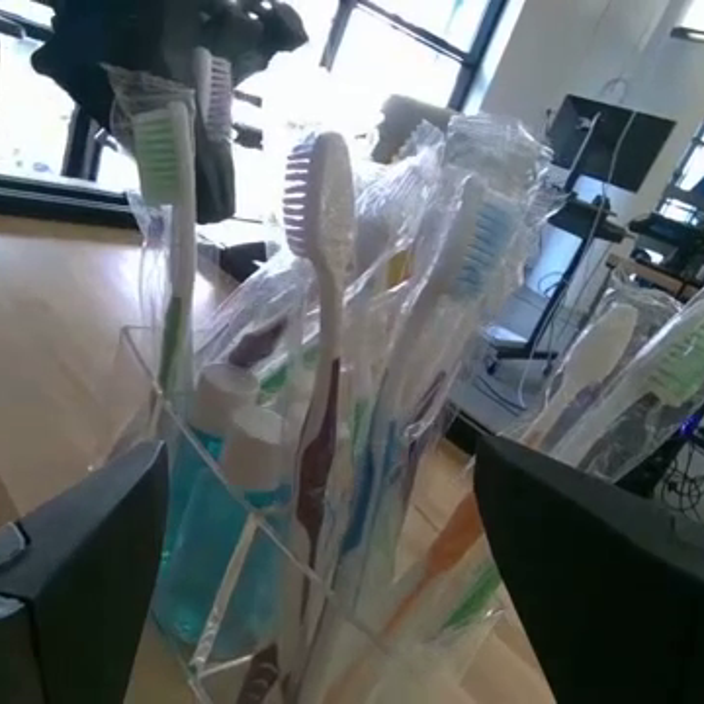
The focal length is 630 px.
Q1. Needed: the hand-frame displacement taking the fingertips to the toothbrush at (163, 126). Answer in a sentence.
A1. In gripper coordinates, the offset from the fingertips to the toothbrush at (163, 126) is 4 cm to the left, 5 cm up and 9 cm forward.

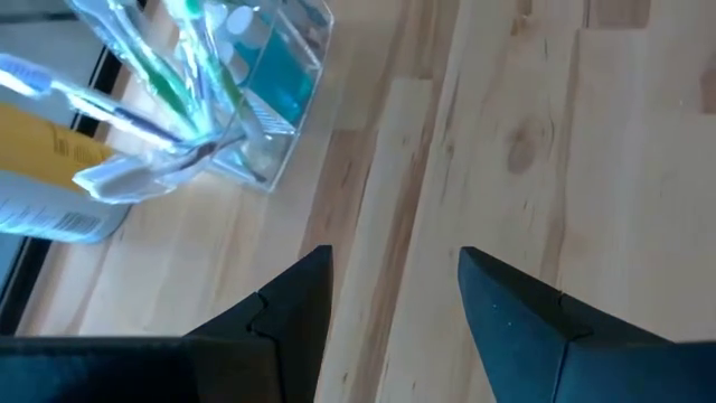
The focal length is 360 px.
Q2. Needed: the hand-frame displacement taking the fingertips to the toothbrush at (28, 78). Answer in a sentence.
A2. In gripper coordinates, the offset from the fingertips to the toothbrush at (28, 78) is 20 cm to the left, 5 cm up and 12 cm forward.

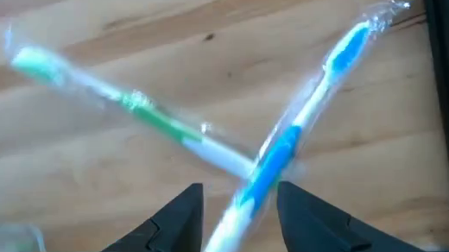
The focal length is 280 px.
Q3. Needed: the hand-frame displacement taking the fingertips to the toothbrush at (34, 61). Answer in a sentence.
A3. In gripper coordinates, the offset from the fingertips to the toothbrush at (34, 61) is 13 cm to the left, 4 cm up and 9 cm forward.

